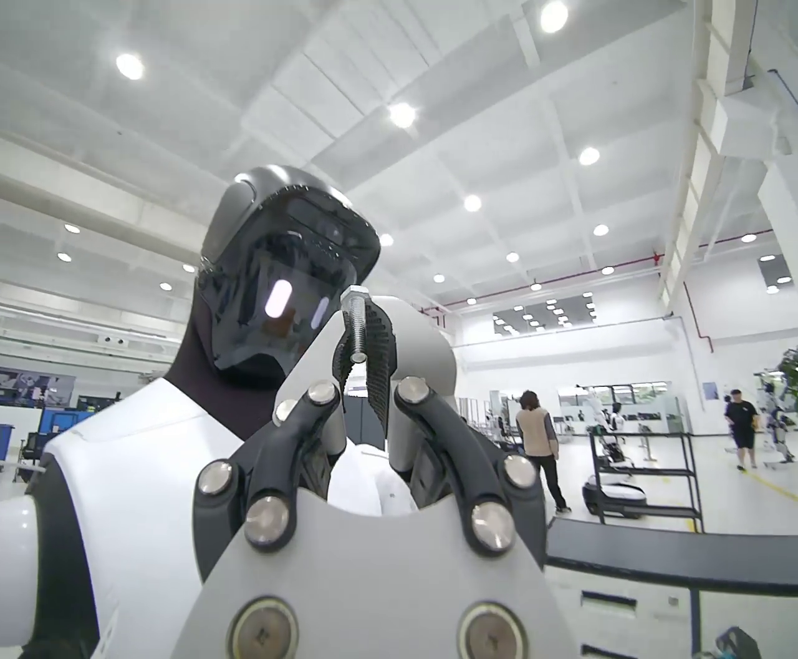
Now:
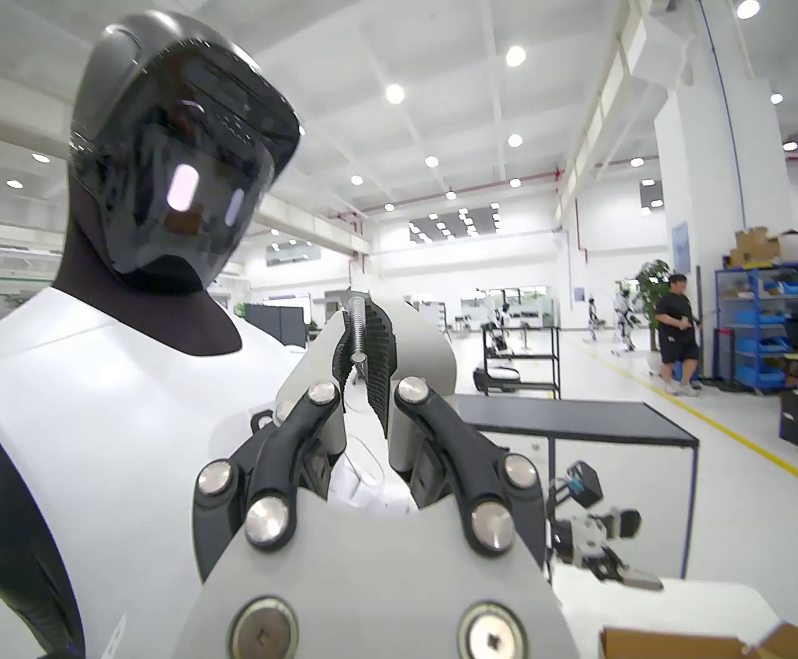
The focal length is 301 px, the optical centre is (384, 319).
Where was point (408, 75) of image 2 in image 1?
[485, 186]
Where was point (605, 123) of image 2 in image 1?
[701, 203]
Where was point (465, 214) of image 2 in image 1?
[554, 305]
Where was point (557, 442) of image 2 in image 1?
[703, 595]
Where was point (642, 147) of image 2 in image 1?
[751, 222]
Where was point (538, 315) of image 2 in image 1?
[660, 417]
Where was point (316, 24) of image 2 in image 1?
[406, 159]
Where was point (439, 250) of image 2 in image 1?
[528, 342]
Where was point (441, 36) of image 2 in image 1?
[514, 152]
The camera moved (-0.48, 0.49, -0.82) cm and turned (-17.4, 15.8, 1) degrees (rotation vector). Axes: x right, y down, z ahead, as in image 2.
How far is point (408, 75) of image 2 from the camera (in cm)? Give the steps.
In image 1: (485, 186)
Lens distortion: too large to triangulate
Depth by eye ≈ 378.5 cm
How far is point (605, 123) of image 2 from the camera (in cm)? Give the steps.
In image 1: (701, 203)
Lens distortion: too large to triangulate
Depth by eye ≈ 398.7 cm
